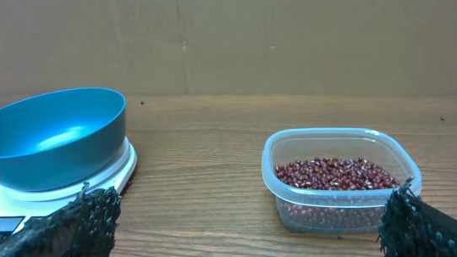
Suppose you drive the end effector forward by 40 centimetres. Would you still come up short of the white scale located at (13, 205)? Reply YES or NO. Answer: NO.
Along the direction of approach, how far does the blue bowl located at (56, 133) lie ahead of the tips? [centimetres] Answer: Approximately 26.6 centimetres.
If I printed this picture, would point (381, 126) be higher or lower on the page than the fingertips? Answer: Point (381, 126) is higher in the picture.
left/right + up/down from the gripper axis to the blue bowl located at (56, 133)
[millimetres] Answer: Move the gripper 288 millimetres to the left and 133 millimetres down.
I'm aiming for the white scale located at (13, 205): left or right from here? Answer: Left, that's it.
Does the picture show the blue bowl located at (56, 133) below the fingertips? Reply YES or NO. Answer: NO.
